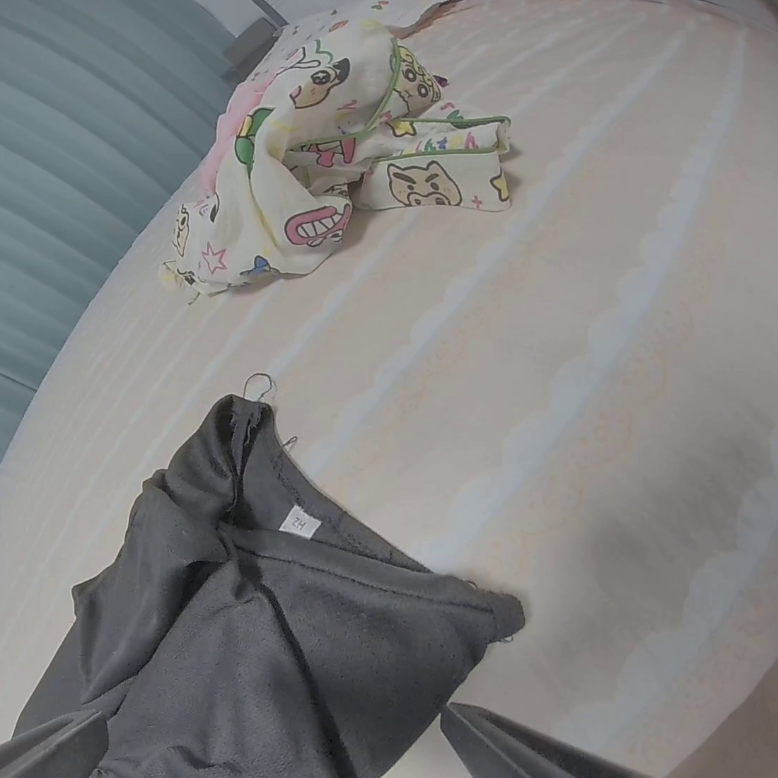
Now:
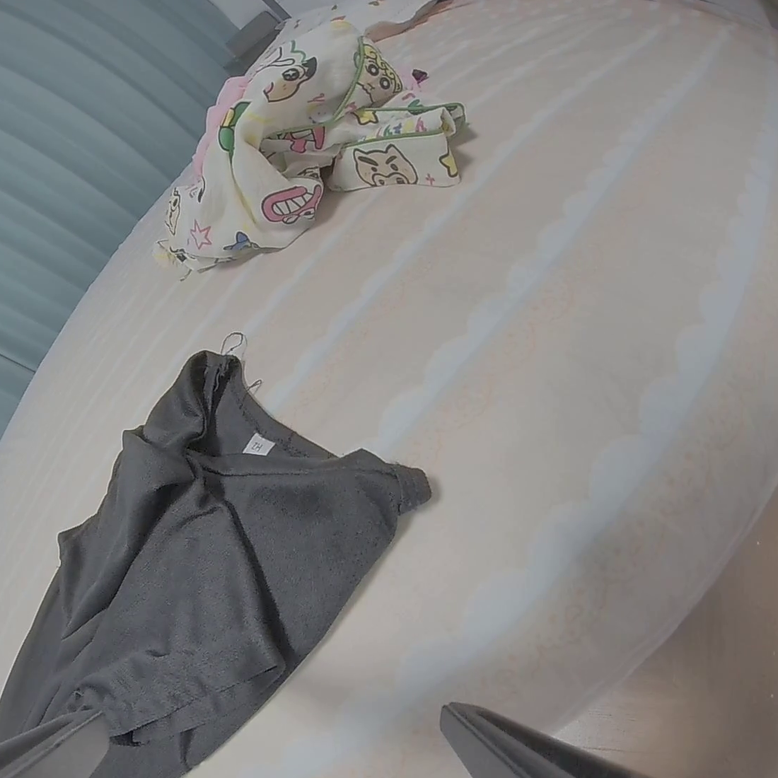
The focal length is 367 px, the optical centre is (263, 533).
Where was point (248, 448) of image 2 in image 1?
[288, 523]
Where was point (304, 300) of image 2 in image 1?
[341, 340]
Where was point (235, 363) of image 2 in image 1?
[268, 412]
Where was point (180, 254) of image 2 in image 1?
[189, 277]
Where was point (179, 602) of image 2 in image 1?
[217, 705]
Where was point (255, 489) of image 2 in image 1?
[304, 583]
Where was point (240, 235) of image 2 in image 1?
[258, 260]
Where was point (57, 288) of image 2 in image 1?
[57, 304]
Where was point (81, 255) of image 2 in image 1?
[81, 271]
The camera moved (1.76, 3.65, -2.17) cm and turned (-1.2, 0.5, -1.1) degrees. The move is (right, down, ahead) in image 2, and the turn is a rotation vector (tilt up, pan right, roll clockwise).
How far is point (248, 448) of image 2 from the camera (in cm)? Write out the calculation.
In image 1: (288, 523)
Lens distortion: small
Without the rotation = (288, 523) rotated by (1.2, -0.5, 1.1) degrees = (285, 516)
Shift in y = 516 - 448 = 68 px
Pixels from centre = 516 - 533 = -17 px
Depth = (focal length · move down - pixels from centre · move ahead) / shift = (367 · 3.65 - (-17) · (-2.17)) / 68 = (1339.55 - 36.89) / 68 = 1302.66 / 68 = 19.2 cm
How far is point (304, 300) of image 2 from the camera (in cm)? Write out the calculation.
In image 1: (341, 340)
Lens distortion: too large to triangulate
Estimated depth ≈ 20.6 cm
